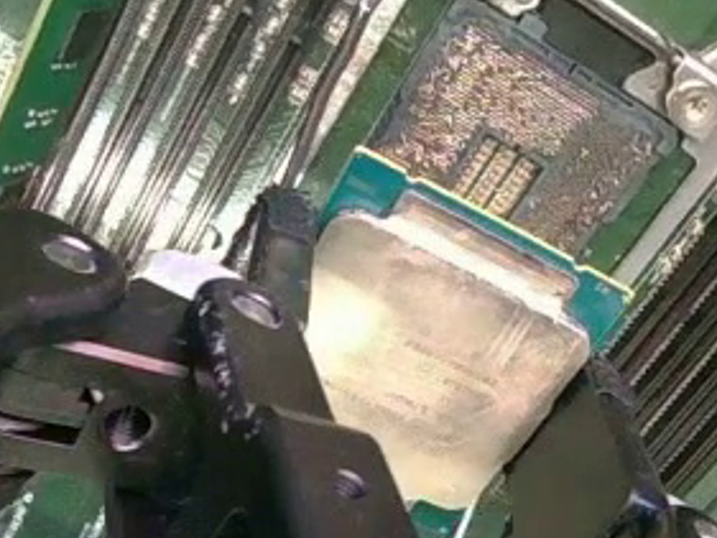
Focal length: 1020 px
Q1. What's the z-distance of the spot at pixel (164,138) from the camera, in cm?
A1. 20.2 centimetres.

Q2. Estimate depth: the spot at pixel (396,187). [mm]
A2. 136 millimetres.

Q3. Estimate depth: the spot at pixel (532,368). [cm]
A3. 14.4 centimetres.

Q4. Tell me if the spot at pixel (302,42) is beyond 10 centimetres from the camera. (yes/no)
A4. Yes.

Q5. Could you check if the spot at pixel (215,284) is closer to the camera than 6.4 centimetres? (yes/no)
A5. No.

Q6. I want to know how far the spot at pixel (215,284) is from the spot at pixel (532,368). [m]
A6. 0.052 metres.

